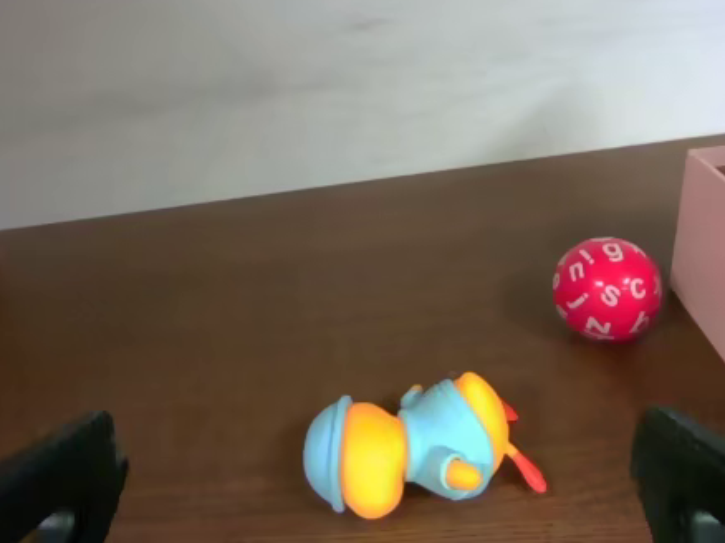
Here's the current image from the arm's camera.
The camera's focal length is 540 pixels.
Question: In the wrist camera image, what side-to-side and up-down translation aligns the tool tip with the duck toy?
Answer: Right: 2.6 cm / down: 12.0 cm.

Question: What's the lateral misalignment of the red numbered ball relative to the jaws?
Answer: Right: 13.3 cm.

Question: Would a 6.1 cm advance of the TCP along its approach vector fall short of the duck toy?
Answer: Yes.

